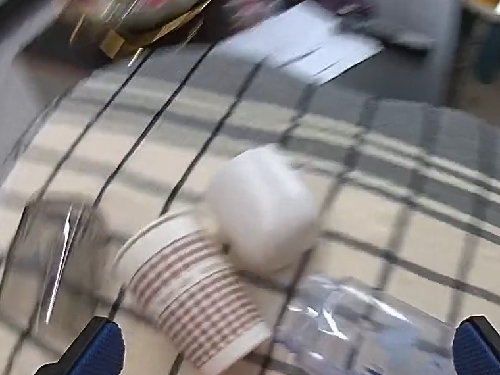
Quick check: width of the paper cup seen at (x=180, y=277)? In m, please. 0.059 m.
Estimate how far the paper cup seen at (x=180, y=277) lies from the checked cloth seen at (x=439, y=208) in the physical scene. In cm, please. 21.8 cm.
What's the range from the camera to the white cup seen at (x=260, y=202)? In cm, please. 25.6 cm.
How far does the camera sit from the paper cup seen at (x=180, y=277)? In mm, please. 227 mm.
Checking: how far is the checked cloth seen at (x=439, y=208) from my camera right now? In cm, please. 32.6 cm.
